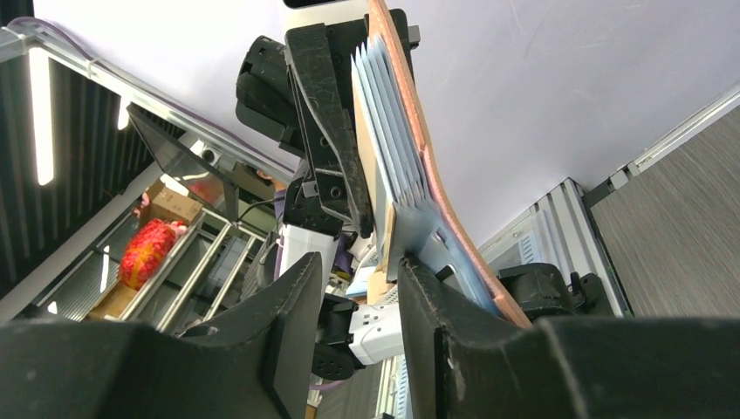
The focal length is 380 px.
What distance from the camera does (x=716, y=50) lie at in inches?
19.50

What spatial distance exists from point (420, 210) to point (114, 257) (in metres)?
4.585

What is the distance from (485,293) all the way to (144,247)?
405.9 cm

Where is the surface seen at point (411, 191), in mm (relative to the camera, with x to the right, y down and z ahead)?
(14, -7, 114)

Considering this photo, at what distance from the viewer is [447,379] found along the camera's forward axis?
6.3 centimetres

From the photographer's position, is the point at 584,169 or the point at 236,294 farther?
the point at 236,294

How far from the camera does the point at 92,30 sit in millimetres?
621

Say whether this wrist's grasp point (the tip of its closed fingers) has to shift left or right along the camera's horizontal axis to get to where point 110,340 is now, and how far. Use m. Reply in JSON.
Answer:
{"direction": "left", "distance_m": 0.020}

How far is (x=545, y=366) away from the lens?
0.035m

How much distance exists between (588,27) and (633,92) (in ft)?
0.408

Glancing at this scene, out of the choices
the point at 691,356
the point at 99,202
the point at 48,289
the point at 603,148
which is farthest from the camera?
the point at 99,202

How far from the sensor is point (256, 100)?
29.1cm

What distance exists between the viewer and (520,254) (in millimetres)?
670

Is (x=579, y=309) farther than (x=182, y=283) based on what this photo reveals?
No

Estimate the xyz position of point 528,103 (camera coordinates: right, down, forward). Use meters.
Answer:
(0.255, -0.173, 0.587)

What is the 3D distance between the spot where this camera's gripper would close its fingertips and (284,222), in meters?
0.223

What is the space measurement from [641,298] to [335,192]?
41.9 cm

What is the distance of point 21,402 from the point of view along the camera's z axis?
30 mm

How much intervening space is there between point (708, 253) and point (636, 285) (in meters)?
0.078

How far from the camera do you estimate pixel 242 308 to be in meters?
0.088

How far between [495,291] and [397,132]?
0.178 feet

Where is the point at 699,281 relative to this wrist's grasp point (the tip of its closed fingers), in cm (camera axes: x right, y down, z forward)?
(35.3, 5.2, 24.1)

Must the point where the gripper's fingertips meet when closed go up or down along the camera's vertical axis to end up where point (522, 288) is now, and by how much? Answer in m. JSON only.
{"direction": "down", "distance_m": 0.063}

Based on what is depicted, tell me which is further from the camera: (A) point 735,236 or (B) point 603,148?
(B) point 603,148

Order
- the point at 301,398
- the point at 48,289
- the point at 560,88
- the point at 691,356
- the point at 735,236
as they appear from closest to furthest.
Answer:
the point at 691,356 → the point at 301,398 → the point at 735,236 → the point at 560,88 → the point at 48,289

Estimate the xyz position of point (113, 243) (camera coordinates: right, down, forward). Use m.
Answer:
(-2.631, 0.302, 3.915)

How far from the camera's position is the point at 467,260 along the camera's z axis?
105mm
